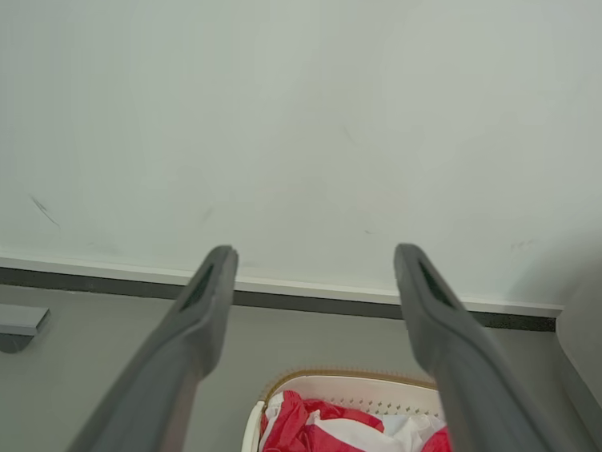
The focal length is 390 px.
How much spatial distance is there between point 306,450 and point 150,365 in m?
0.409

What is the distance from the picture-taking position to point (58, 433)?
53.0cm

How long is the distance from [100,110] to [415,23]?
18.11 inches

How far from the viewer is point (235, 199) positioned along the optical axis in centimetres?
65.2

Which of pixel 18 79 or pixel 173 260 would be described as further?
pixel 173 260

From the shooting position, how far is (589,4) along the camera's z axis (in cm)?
49.3

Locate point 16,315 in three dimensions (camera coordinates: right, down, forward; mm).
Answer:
(-435, 137, 593)

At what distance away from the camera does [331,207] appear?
660 mm

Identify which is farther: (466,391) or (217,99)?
(217,99)

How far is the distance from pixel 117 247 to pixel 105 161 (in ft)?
0.548

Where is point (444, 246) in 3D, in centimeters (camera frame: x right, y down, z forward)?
(26.1, 3.7, 70.4)

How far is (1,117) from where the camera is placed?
0.576 meters

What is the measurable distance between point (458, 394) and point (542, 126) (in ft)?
2.106

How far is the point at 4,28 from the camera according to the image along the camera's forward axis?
0.511 metres

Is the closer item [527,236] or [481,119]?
[481,119]

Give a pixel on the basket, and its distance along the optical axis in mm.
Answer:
(355, 380), 501 mm

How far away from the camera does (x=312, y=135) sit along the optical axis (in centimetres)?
59.1

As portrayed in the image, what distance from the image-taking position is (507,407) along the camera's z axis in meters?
0.061
